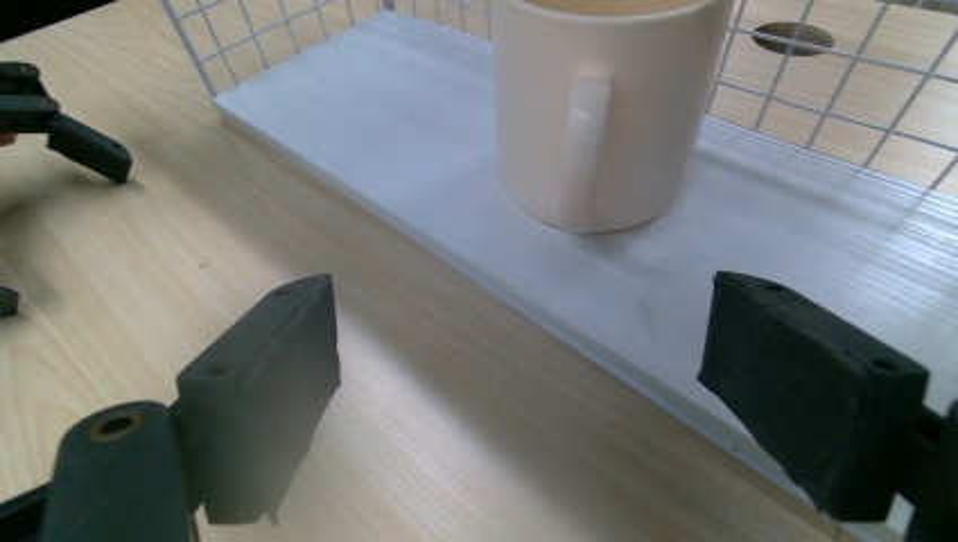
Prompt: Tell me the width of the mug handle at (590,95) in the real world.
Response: 1.2cm.

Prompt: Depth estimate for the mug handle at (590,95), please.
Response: 15.3cm.

